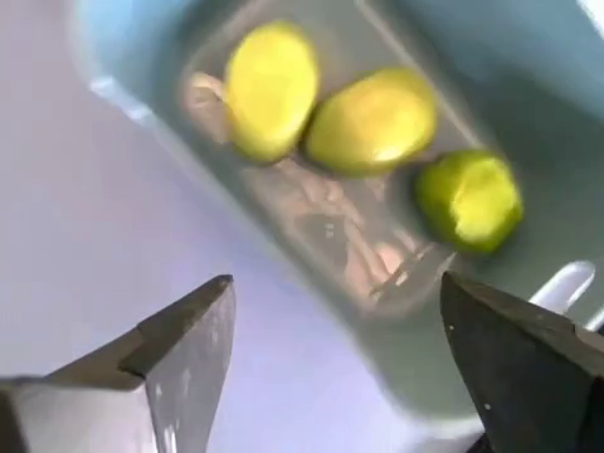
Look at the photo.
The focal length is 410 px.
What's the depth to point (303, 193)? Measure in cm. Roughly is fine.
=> 21
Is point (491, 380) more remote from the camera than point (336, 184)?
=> No.
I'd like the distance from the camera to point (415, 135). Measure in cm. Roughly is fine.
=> 19
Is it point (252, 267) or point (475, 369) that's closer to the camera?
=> point (475, 369)
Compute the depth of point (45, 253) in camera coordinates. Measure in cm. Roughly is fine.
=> 20
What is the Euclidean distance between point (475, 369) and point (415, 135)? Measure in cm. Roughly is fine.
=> 13
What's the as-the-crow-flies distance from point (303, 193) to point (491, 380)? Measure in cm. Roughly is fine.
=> 15
